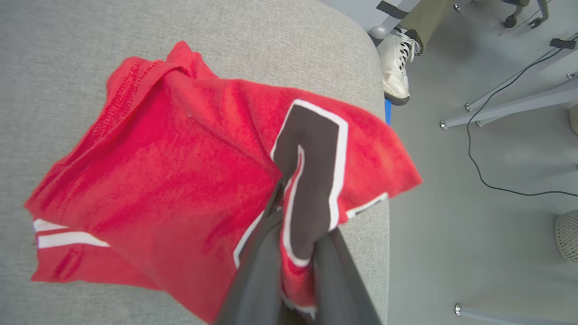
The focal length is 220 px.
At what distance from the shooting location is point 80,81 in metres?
0.172

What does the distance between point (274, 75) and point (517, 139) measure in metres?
1.661

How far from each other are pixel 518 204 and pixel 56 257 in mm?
1692

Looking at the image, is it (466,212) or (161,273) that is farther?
(466,212)

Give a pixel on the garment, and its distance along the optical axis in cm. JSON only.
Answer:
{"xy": [171, 171], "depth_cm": 15.8}

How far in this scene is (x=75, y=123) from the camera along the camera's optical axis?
16.5 cm

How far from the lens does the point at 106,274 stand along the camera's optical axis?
152 mm

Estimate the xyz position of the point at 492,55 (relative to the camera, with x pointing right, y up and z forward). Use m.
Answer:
(1.277, 0.658, 1.321)

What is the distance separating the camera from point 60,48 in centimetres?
17.1

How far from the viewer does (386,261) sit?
0.817ft

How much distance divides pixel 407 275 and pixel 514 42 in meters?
1.776

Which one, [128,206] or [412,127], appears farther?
[412,127]

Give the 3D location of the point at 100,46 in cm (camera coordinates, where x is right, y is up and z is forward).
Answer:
(-15.9, 9.8, 18.3)

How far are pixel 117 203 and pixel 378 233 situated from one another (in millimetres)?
247

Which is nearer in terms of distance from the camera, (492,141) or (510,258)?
(510,258)

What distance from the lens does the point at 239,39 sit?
23.4 cm

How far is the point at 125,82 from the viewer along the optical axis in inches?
6.56

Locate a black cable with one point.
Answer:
(492, 187)

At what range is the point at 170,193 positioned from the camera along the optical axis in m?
0.155
